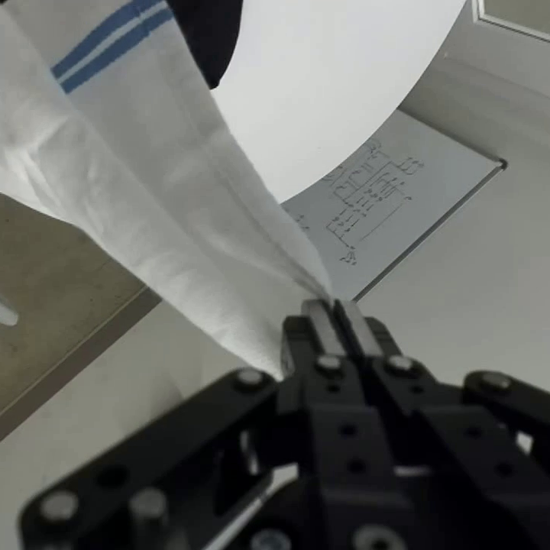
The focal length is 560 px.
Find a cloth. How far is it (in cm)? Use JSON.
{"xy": [93, 136], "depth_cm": 20.1}
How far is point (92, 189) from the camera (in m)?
0.200
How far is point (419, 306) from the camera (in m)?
1.525
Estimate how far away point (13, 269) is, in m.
1.634
